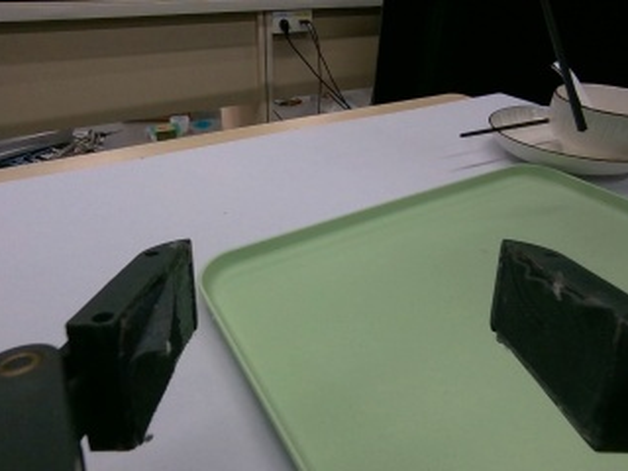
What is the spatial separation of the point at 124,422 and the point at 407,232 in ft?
1.028

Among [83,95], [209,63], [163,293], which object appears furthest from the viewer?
[209,63]

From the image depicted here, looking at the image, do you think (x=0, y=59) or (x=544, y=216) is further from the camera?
(x=0, y=59)

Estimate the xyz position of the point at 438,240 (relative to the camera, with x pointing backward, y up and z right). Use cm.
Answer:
(-35.3, -0.4, 10.3)

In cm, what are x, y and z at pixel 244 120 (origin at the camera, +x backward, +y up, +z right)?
(-200.8, 54.2, -32.9)

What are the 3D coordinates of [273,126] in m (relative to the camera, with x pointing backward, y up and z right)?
(-0.647, 0.165, -0.061)

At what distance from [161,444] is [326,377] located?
90 mm

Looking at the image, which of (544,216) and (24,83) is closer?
(544,216)

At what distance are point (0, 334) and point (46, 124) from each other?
5.382 feet

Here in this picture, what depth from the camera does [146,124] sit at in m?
1.834

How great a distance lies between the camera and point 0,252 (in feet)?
1.083

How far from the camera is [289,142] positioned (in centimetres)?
53.4

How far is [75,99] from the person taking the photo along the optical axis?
159.6 cm

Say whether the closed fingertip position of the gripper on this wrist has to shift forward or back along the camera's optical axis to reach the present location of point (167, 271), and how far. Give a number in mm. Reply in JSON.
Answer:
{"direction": "back", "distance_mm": 29}

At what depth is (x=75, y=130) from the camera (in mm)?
1686

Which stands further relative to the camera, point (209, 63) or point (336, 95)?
point (336, 95)

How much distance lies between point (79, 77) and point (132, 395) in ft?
5.988

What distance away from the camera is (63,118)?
1611mm

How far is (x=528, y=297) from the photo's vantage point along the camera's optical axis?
8.9 cm

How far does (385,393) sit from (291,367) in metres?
0.054

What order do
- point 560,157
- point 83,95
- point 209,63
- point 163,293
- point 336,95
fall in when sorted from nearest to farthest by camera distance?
point 163,293 < point 560,157 < point 83,95 < point 209,63 < point 336,95

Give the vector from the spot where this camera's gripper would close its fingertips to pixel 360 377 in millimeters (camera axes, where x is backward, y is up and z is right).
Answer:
(-123, -72, 17)

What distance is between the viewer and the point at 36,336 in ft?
0.846

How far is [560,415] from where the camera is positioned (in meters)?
0.222

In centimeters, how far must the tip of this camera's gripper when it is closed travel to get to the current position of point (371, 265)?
21.1

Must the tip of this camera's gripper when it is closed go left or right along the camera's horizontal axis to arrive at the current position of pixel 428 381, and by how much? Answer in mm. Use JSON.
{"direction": "right", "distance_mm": 55}

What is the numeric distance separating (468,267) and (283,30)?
173.7 cm
